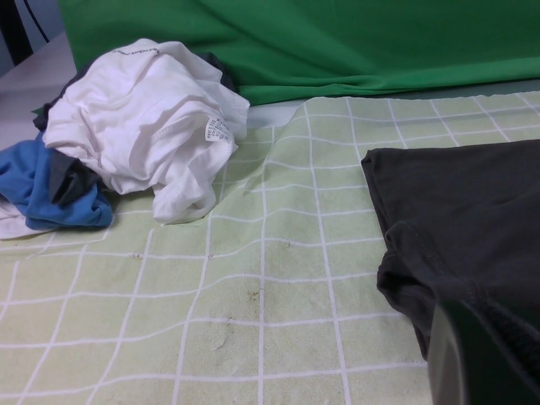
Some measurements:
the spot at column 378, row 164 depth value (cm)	45.5
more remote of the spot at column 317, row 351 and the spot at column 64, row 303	spot at column 64, row 303
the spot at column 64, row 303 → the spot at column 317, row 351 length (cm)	18.4
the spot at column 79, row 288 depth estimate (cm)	37.2
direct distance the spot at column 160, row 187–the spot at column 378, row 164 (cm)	19.7
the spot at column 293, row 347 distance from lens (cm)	30.8
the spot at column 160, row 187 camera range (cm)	45.8
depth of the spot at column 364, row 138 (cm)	52.3
